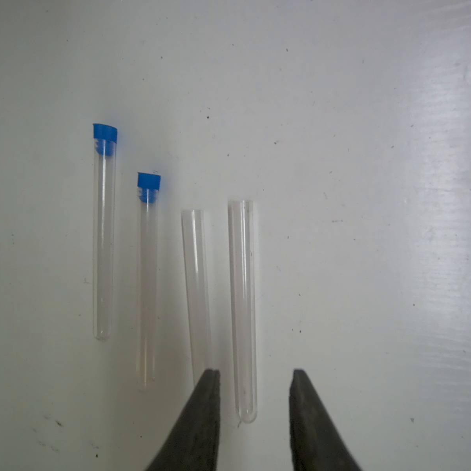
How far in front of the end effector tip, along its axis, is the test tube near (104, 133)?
152 millimeters or so.
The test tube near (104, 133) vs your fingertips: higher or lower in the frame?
The test tube near (104, 133) is higher in the frame.
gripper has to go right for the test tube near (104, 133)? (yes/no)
No.
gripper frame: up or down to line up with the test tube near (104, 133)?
The gripper should go up.
